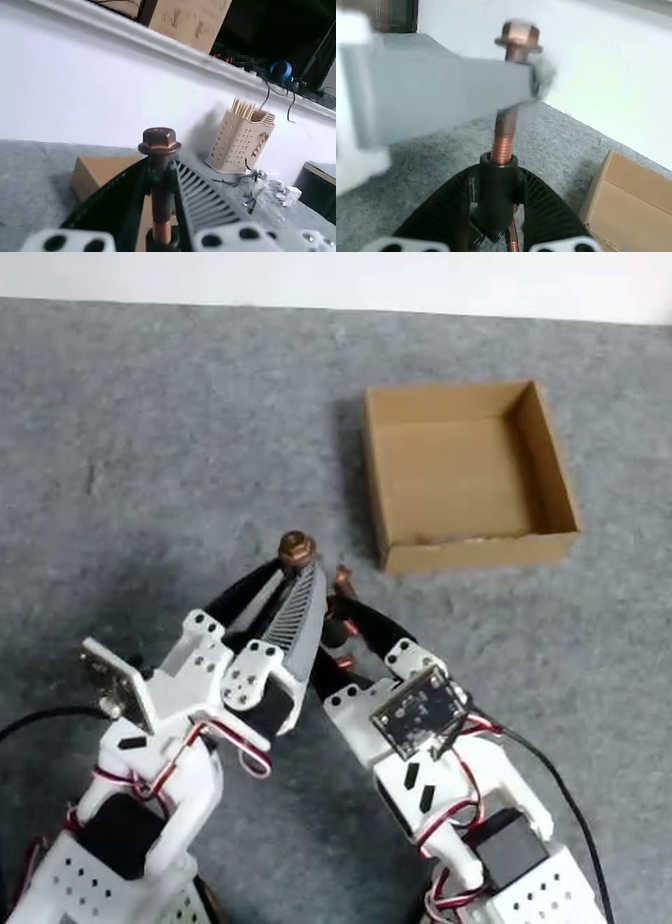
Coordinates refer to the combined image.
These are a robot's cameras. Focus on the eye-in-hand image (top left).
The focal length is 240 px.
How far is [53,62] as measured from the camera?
0.41m

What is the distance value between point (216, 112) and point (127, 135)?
0.27 meters

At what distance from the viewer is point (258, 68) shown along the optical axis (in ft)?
2.31

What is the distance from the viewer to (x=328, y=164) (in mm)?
1175

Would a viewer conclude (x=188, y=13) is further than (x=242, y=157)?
No

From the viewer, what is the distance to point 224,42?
2.640 feet

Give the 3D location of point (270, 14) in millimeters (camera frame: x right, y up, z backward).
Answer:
(375, 410, -864)

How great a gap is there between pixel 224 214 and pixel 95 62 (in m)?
0.42

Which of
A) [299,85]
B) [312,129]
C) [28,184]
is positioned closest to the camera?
[28,184]

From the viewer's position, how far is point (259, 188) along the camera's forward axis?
1.802 feet

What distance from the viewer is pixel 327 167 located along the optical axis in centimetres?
111.7

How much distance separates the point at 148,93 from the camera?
529 millimetres

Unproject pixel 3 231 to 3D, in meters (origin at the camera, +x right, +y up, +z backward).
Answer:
(-0.172, -0.110, -0.245)

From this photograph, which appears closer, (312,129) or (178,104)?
(178,104)

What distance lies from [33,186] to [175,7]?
1.480ft

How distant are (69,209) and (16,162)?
13.3 cm

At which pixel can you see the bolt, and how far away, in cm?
(160, 184), 11.1 cm

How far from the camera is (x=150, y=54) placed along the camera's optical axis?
49.3 centimetres

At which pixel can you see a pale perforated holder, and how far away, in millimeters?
(240, 141), 593 millimeters
